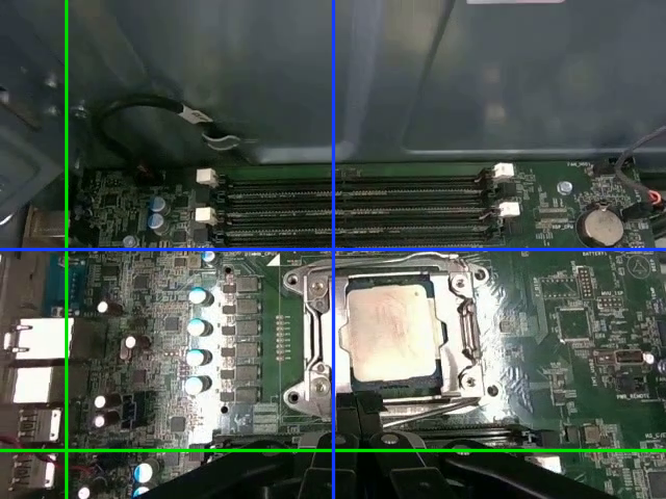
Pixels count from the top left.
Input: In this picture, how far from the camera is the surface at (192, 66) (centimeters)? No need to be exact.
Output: 15 centimeters
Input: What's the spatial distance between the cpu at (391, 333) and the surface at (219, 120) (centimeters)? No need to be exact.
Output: 13 centimeters
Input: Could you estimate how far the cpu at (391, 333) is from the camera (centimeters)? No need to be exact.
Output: 19 centimeters
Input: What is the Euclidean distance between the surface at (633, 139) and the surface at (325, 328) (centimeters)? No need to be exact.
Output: 19 centimeters
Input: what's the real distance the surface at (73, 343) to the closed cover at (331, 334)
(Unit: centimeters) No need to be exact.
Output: 11 centimeters
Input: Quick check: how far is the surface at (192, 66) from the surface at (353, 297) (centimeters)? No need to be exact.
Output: 12 centimeters
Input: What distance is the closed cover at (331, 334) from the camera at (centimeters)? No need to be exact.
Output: 20 centimeters
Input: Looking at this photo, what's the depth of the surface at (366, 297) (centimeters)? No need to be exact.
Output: 20 centimeters
